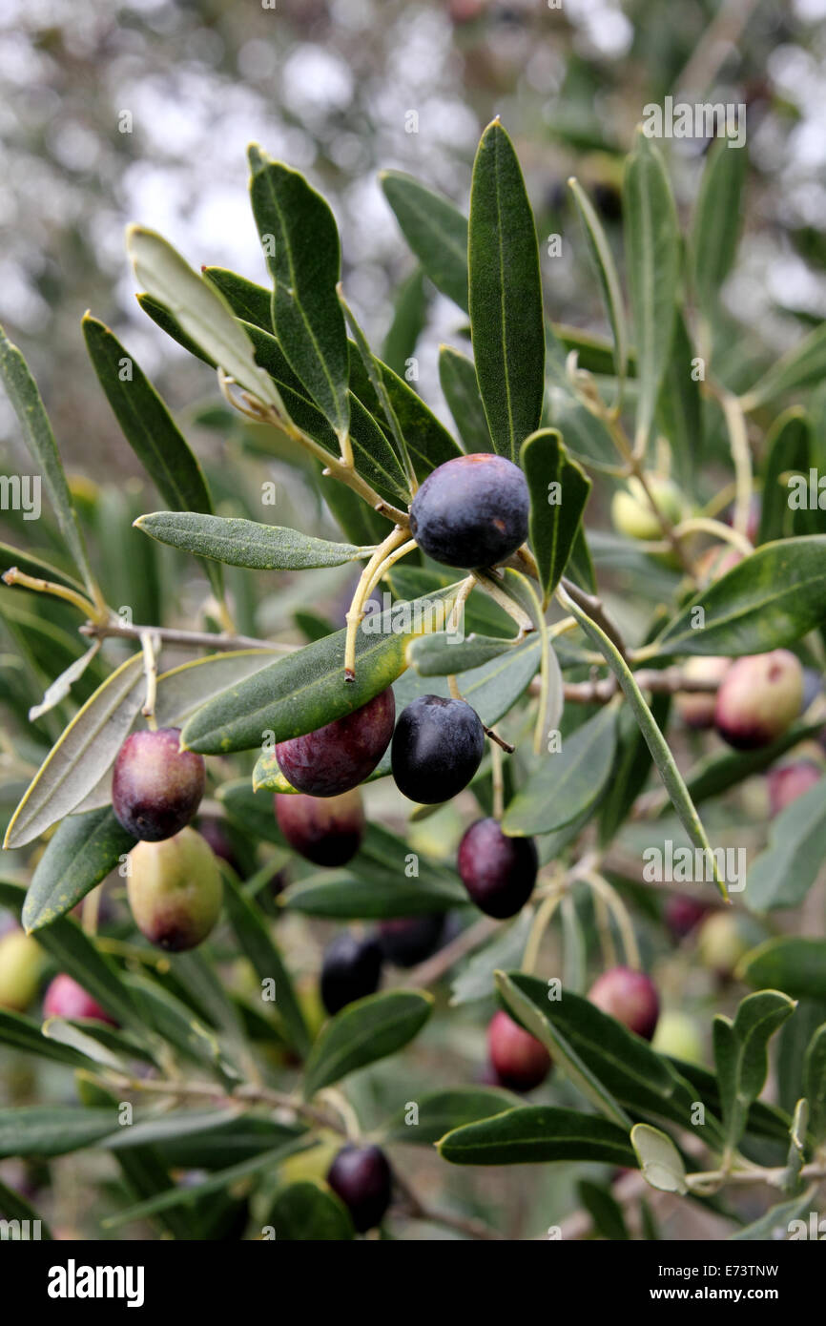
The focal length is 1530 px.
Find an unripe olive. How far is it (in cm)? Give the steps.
Location: (175, 890)
Edges: (175, 835), (175, 952)
Span in the image = 952 - 835 = 117 px
Actual span ≈ 2.2 cm
Distance = focal length * actual span / span in the image = 1530 * 2.2 / 117 = 28.8 cm
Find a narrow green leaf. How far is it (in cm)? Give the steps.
Location: (505, 295)
Edges: (495, 119), (516, 459)
Span in the image = sqrt((516 - 495)^2 + (459 - 119)^2) = 341 px
Actual span ≈ 5.1 cm
Distance = focal length * actual span / span in the image = 1530 * 5.1 / 341 = 22.9 cm
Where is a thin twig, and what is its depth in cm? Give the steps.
Location: (182, 638)
Edges: (78, 628), (296, 649)
Span in the image = sqrt((296 - 78)^2 + (649 - 628)^2) = 219 px
Actual span ≈ 3.9 cm
Distance = focal length * actual span / span in the image = 1530 * 3.9 / 219 = 27.2 cm
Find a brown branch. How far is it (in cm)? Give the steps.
Location: (642, 679)
Edges: (530, 693), (717, 682)
Span in the image = sqrt((717 - 530)^2 + (693 - 682)^2) = 187 px
Actual span ≈ 3.8 cm
Distance = focal length * actual span / span in the image = 1530 * 3.8 / 187 = 31.1 cm
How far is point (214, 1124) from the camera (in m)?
0.332
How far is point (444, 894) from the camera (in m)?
0.342
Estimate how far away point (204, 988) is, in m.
0.360
